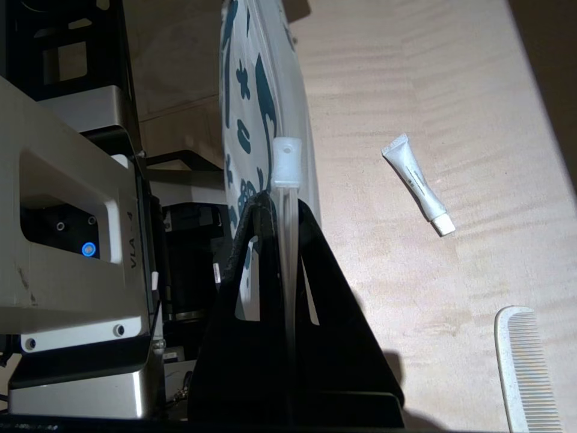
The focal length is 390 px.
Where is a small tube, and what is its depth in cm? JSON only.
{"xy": [417, 184], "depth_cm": 25.6}
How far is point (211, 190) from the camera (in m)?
0.858
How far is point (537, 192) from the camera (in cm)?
25.2
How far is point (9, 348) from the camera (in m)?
0.407
